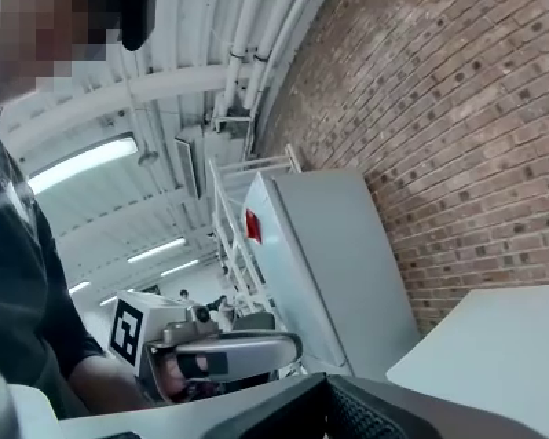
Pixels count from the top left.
The picture puts the surface at (465,302) at a depth of 54 centimeters.
From the surface at (158,149) to the surface at (242,157) it is 99 centimeters.
Checking the surface at (209,202) against the surface at (464,306), the farther from the camera turns out to be the surface at (209,202).
The camera is separated from the surface at (242,157) by 255 centimeters.
The distance separating the surface at (494,341) and the surface at (465,302) is roughly 31 centimeters.
The range from the camera to the surface at (494,341) is 28 centimeters.
Of the surface at (158,149) and the surface at (485,314), the one in front from the camera's view is the surface at (485,314).
A string stretched from the surface at (209,202) to the surface at (485,314) would measure 405 centimeters.
